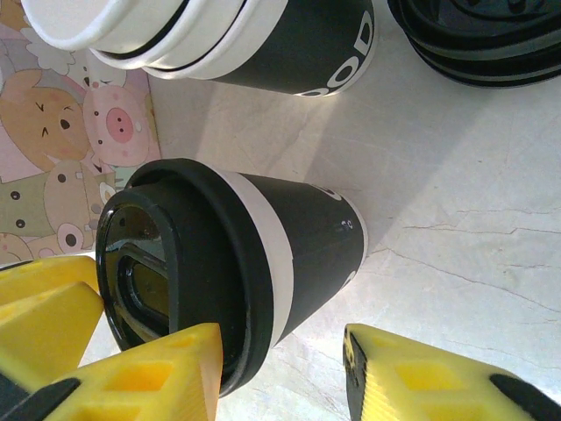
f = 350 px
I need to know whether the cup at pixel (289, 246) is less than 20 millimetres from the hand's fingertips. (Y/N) N
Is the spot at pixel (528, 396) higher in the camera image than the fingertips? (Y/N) N
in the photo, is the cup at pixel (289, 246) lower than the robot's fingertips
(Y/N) N
